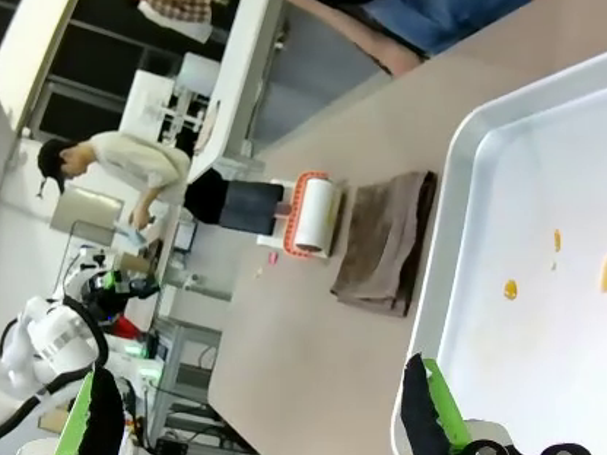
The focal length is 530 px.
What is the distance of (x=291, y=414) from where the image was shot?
29.93 inches

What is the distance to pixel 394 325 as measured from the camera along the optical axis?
59.9cm

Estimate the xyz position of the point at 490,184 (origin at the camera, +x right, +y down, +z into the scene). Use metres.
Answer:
(0.187, -0.042, 0.509)

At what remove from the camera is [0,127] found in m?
4.581

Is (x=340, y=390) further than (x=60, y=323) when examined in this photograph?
No

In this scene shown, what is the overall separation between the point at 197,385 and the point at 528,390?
7.504 feet

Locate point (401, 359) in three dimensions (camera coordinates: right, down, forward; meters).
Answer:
(0.109, 0.143, 0.563)

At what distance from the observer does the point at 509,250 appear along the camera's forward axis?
46.1 centimetres

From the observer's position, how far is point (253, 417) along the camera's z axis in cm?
88.7

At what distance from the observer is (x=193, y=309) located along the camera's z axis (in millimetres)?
3251

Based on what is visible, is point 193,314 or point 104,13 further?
point 104,13

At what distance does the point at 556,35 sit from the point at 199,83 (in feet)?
16.457

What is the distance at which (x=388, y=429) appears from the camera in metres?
0.544

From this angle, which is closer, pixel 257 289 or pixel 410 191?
pixel 410 191

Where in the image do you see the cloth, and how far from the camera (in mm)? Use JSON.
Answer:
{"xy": [385, 238], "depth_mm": 653}

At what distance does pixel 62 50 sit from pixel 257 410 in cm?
561.8

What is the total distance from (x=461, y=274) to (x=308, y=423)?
33.2 centimetres

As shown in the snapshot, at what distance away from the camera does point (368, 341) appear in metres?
0.638
